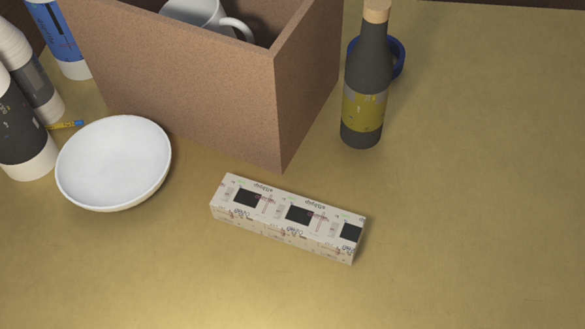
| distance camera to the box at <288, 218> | 64 cm |
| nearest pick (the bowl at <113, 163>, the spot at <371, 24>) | the spot at <371, 24> |
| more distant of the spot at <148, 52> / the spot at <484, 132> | the spot at <484, 132> |
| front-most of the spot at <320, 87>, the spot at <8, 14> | the spot at <320, 87> |
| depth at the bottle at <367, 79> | 63 cm |
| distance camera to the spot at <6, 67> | 68 cm |
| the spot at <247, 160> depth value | 73 cm |
